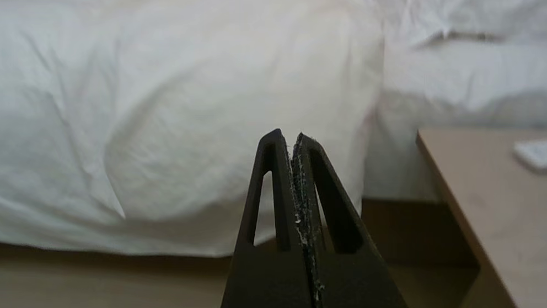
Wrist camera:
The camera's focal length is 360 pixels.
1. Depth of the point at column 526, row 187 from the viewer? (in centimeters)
approx. 44.3 centimetres
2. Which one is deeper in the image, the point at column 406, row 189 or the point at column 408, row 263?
the point at column 408, row 263
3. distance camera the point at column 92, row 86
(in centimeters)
approx. 59.6 centimetres
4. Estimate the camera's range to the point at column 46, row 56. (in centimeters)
approx. 60.4 centimetres
